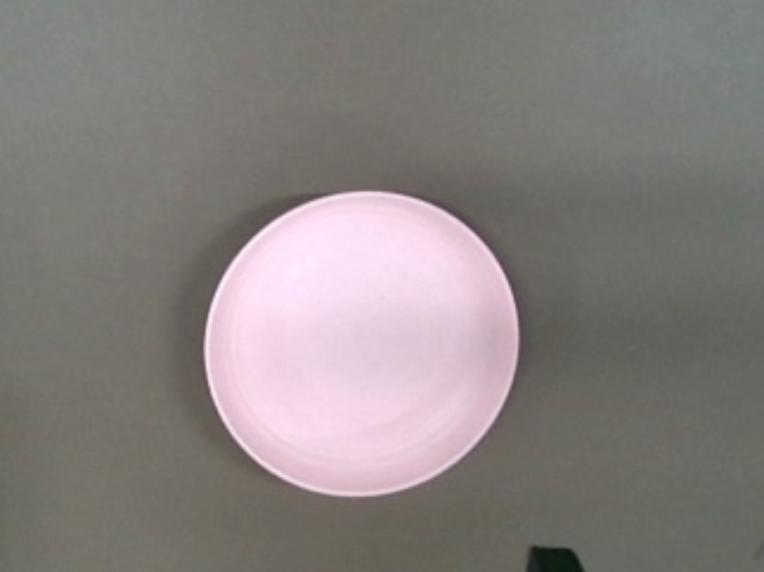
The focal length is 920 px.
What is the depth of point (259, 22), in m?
0.56
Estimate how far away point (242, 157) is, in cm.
57.5
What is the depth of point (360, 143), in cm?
58.0
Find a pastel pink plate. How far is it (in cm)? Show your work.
Location: (360, 329)
Edges: (206, 343), (516, 343)
Apparent size = 516 - 206 = 310 px
Physical size: about 19.9 cm
Depth = focal length * physical size / apparent size = 920 * 19.9 / 310 = 59.1 cm
